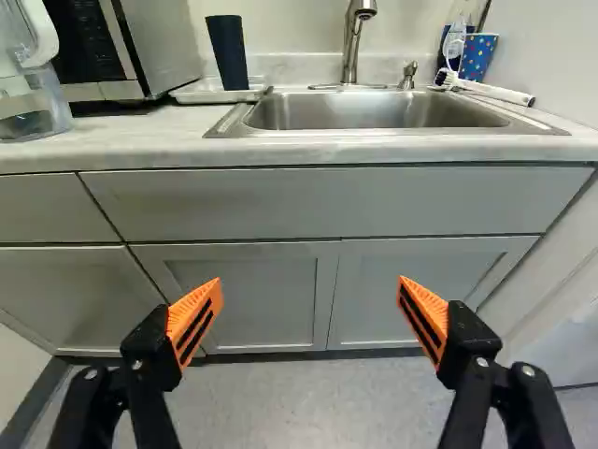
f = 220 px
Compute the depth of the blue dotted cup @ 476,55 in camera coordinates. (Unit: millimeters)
Looks like 647 millimeters.
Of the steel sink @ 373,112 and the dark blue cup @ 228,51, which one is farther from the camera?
I think the steel sink.
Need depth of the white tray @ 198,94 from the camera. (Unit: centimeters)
Depth: 54.4 centimeters.
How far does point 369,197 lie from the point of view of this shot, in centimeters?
41.4 centimeters.
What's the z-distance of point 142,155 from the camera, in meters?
Roughly 0.347 meters from the viewpoint.
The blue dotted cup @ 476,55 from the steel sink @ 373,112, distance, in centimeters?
~32.4 centimeters
